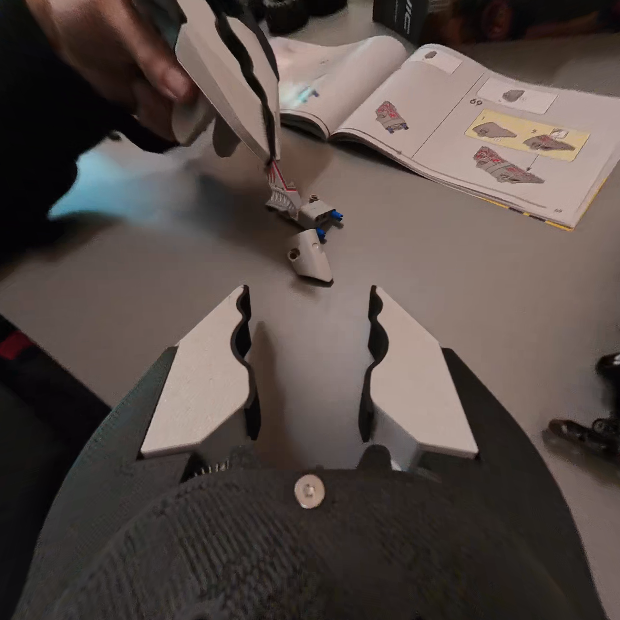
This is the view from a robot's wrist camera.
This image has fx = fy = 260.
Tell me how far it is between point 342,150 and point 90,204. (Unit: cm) roughly 25.4 cm
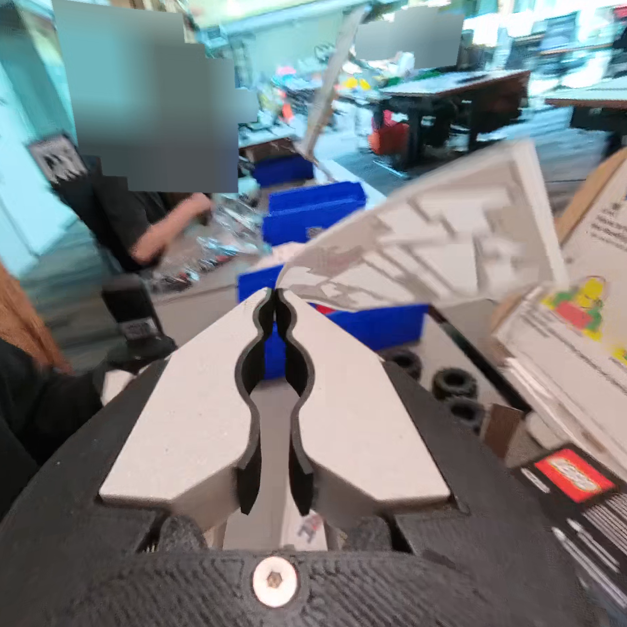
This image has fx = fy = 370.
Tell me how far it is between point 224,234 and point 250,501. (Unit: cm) roughly 107.7 cm
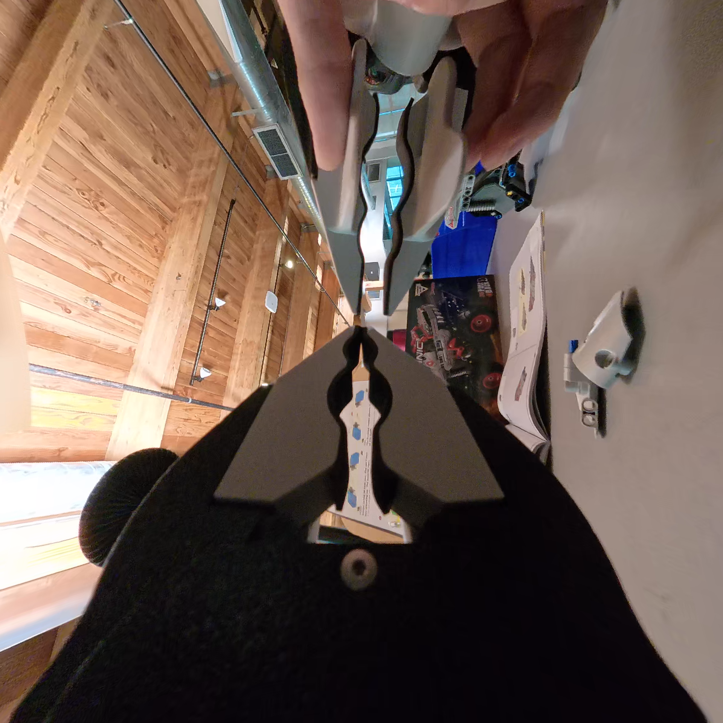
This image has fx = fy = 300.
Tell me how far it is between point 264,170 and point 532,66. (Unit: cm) roughly 545.6 cm
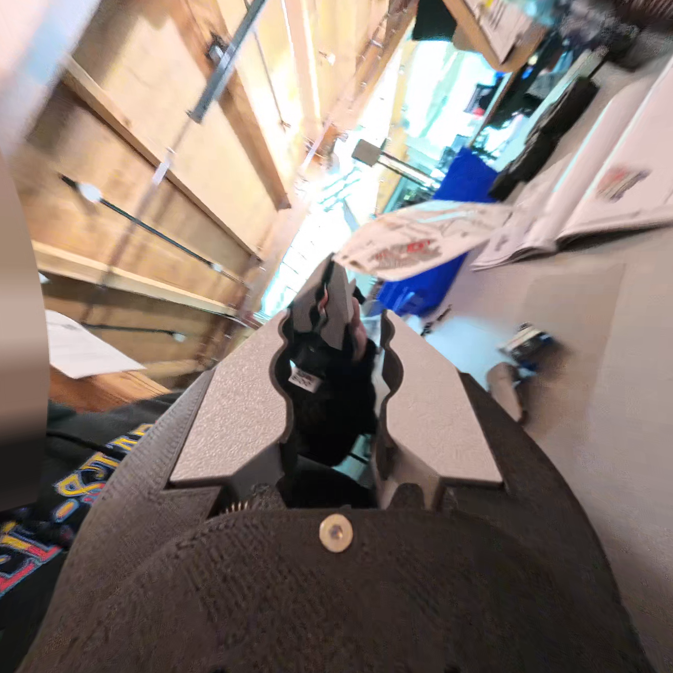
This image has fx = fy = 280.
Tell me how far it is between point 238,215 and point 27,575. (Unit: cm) roughly 514.8 cm
